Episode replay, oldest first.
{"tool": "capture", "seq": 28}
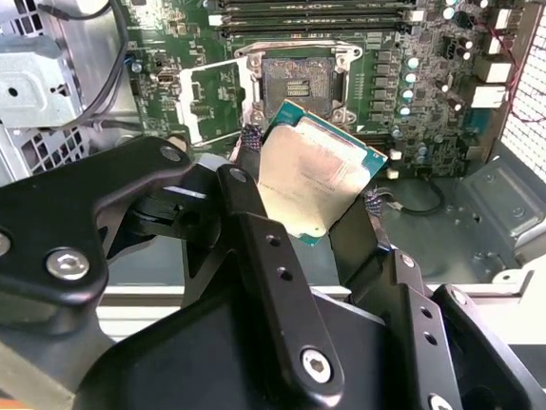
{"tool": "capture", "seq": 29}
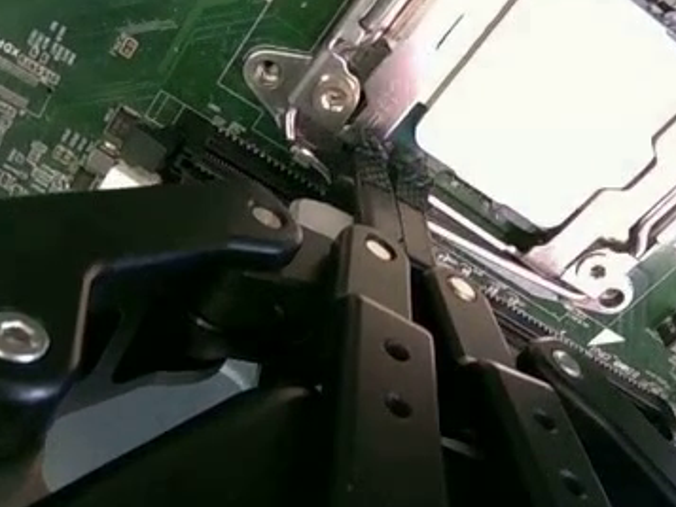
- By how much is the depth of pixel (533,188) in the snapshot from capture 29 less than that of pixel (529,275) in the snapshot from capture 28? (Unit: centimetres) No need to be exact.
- 9 centimeters
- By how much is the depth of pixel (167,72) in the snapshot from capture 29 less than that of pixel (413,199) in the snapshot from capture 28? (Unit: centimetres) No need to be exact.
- 20 centimeters
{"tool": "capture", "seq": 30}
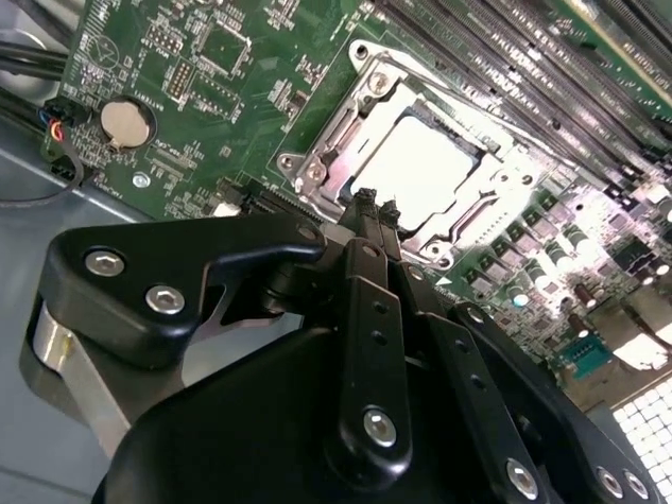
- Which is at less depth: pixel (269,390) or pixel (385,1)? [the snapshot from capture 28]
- Pixel (269,390)
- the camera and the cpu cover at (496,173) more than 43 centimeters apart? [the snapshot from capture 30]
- No
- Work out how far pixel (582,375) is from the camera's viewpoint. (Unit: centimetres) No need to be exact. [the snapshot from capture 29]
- 12 centimeters
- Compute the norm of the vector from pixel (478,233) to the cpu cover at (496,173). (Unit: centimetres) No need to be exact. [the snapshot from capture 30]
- 3 centimeters
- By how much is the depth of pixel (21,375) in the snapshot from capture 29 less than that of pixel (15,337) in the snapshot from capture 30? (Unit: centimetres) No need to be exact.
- 20 centimeters
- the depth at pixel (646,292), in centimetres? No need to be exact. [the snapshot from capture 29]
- 17 centimeters
